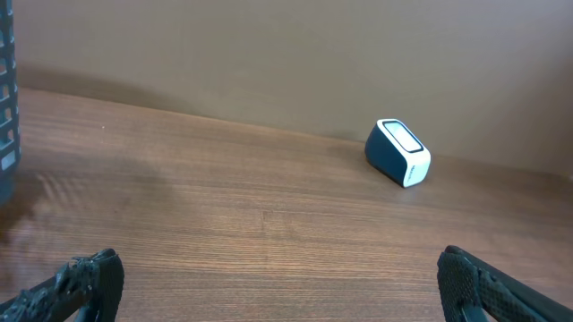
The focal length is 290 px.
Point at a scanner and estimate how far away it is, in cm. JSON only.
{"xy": [399, 153], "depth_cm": 52.7}
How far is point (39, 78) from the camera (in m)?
0.523
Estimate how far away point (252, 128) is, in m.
0.609
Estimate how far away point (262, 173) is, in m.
0.471
